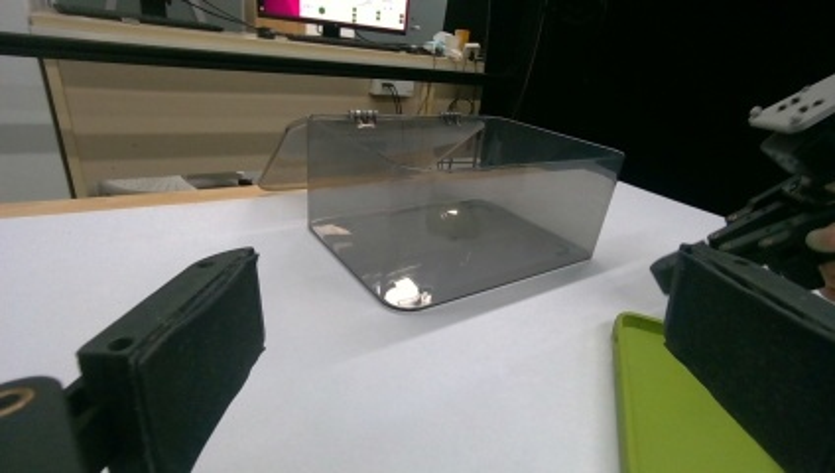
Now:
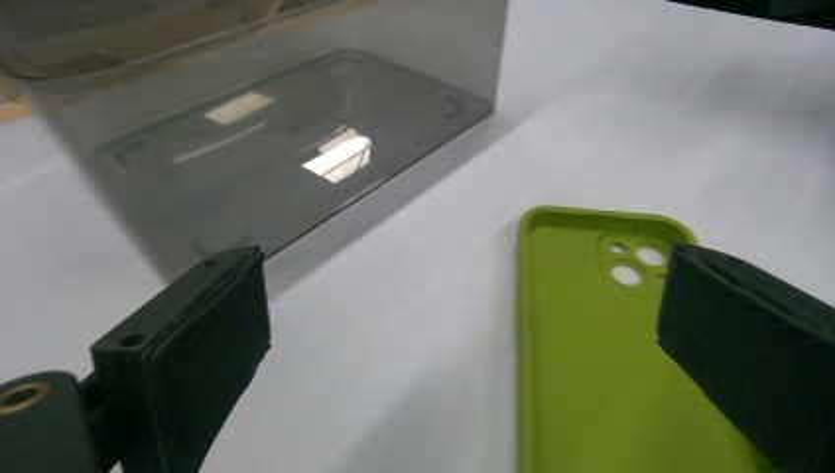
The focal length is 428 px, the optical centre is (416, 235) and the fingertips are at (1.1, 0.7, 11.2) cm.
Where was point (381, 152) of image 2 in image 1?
[510, 264]
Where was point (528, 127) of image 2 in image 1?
[616, 272]
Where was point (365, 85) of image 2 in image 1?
[497, 224]
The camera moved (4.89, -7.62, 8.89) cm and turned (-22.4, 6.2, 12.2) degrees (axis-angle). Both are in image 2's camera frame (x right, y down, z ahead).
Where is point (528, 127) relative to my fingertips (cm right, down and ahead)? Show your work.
In image 1: (616, 272)
Lens distortion: small
Corrected for the turn = (616, 272) rotated by (22.4, -6.2, -12.2) degrees = (557, 63)
Parallax in y = 63 − 127 = -64 px
Pixels from centre = 63 − 235 = -172 px
Depth = (focal length × move down − pixels from centre × move ahead) / parallax = (428 × (-7.62) − (-172) × 8.89) / (-64) = (-3261.36 − (-1529.08)) / (-64) = -1732.28 / (-64) = 27.1 cm
Right of the camera = (x − centre x) × depth / focal length = (528 − 416) × 27.1 / 428 = 7.1 cm
Down from the camera = (y − centre y) × depth / focal length = (127 − 235) × 27.1 / 428 = -6.8 cm
From the fingertips = (right, down, depth) − fingertips = (7.1, -6.8, 27.1) − (1.1, 0.7, 11.2) = (6.0, -7.5, 15.9) cm
Between the fingers? no
